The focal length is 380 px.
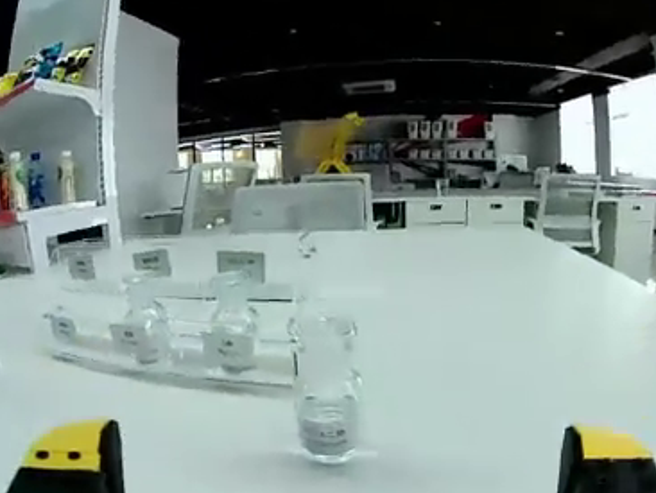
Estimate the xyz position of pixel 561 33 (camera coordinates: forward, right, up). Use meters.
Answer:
(3.391, 2.791, 2.596)

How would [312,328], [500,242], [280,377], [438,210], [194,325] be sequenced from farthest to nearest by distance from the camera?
[438,210] > [500,242] > [194,325] > [280,377] > [312,328]

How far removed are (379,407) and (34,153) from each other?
4.817ft

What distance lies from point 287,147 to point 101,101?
14.086ft

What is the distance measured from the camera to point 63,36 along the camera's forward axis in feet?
3.362

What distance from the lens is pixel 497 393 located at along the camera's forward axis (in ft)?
0.906

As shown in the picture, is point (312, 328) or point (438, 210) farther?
point (438, 210)

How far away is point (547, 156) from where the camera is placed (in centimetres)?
498.8

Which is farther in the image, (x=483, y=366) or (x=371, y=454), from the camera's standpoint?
(x=483, y=366)

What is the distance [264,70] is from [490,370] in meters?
5.605

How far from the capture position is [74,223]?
3.187 feet

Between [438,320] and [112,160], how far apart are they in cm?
118.0

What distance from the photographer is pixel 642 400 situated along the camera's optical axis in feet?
0.699

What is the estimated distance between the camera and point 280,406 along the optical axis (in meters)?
0.289

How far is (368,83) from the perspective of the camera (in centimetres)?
527.4

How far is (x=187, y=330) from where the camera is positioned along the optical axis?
34.1 cm

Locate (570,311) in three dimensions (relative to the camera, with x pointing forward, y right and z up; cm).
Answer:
(41.8, 31.7, -8.5)

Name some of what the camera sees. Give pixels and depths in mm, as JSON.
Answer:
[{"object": "lone reagent bottle", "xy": [327, 382], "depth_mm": 213}]
